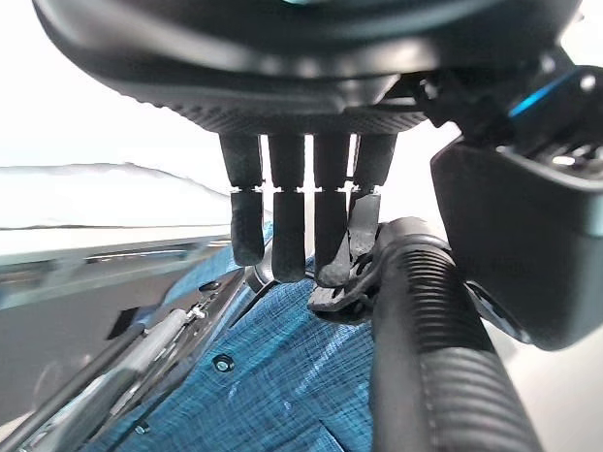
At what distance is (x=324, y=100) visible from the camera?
0.07 meters

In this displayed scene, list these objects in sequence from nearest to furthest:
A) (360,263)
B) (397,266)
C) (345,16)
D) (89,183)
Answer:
(345,16)
(397,266)
(360,263)
(89,183)

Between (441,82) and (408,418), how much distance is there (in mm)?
62

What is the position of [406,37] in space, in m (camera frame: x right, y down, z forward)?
(0.018, -0.032, 0.050)

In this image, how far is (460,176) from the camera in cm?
6.2

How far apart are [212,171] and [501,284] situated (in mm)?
388

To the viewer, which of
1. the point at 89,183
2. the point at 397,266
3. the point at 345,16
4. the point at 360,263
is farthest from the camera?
the point at 89,183

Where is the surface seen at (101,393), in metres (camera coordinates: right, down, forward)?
(-0.148, 0.124, 0.220)

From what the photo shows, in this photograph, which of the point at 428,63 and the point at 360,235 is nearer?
the point at 428,63

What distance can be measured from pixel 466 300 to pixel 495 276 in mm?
11

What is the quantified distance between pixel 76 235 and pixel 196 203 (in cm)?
13.4

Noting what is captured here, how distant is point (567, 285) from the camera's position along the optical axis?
0.05m

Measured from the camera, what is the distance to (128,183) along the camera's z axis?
12.03 inches

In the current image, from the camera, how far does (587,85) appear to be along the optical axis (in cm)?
5.1

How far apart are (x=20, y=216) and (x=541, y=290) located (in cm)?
32.0

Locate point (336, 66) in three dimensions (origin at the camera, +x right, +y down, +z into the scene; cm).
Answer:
(0.7, -3.0, 5.5)

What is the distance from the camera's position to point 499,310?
70 millimetres

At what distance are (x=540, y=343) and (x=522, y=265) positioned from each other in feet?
0.07

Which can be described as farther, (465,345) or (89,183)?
(89,183)

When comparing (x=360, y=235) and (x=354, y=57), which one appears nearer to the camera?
(x=354, y=57)

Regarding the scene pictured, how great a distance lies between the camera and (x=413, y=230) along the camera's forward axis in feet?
0.29

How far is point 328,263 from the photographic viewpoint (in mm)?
118

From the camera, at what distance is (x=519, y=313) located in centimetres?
6.5
